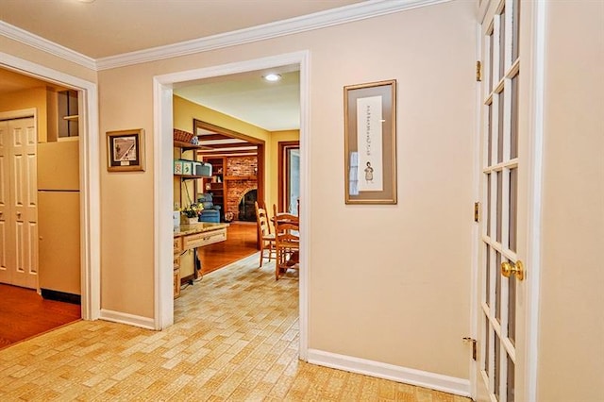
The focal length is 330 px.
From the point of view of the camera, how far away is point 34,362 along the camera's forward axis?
7.47 feet

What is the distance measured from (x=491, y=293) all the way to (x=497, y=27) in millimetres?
1242

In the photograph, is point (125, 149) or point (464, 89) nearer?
point (464, 89)

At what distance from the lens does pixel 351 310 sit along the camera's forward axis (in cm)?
217

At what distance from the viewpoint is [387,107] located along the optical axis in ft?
6.71

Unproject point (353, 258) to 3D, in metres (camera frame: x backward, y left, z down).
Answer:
(-2.16, -0.34, 0.38)

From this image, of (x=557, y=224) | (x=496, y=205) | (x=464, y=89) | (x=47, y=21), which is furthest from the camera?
(x=47, y=21)

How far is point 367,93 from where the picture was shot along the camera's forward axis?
2088mm

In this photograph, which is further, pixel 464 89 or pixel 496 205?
pixel 464 89

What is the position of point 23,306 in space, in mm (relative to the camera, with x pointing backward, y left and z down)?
(-3447, 2940, 1109)

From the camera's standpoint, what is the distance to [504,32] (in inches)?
55.5

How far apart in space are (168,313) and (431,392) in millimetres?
2156

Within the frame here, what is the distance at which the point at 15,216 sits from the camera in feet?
13.5

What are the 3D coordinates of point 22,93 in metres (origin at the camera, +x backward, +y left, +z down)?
(-3.97, 3.40, -1.30)

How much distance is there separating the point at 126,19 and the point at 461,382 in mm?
3156

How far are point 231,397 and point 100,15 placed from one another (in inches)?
101

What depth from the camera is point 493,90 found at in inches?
62.6

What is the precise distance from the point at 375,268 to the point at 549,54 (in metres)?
1.50

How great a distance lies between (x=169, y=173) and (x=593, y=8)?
2.81 m

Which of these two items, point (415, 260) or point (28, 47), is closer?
point (415, 260)

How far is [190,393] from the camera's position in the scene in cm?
193

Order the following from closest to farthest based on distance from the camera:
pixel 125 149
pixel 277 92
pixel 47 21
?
pixel 47 21 → pixel 125 149 → pixel 277 92

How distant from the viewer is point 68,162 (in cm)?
347
